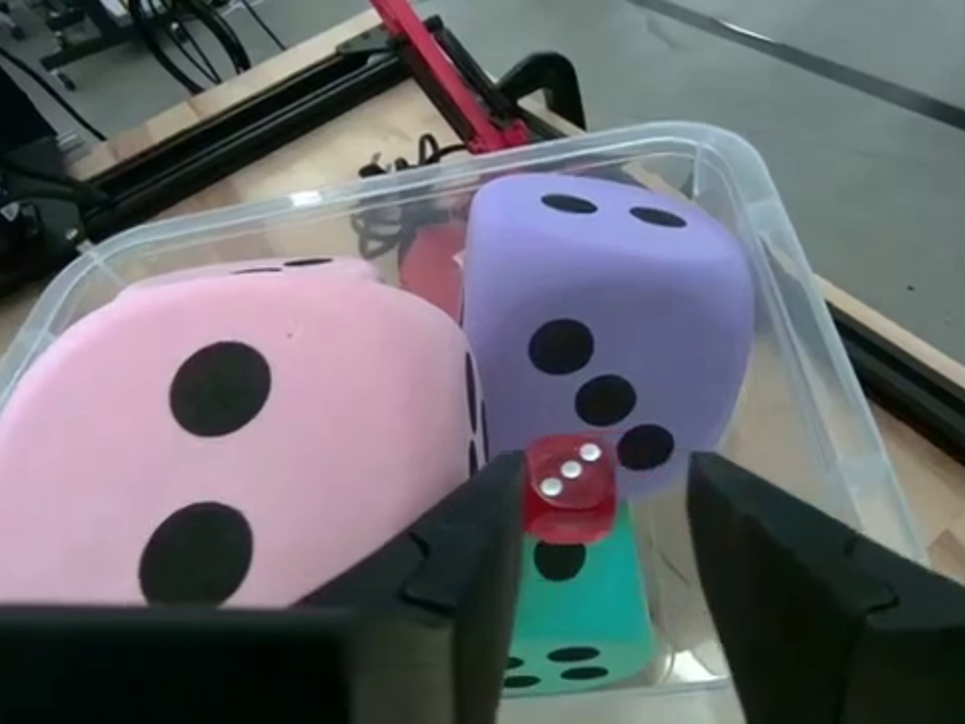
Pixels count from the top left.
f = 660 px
In the photo, does the pink-red die at [234, 433] appear to the left of the hand?
Yes.
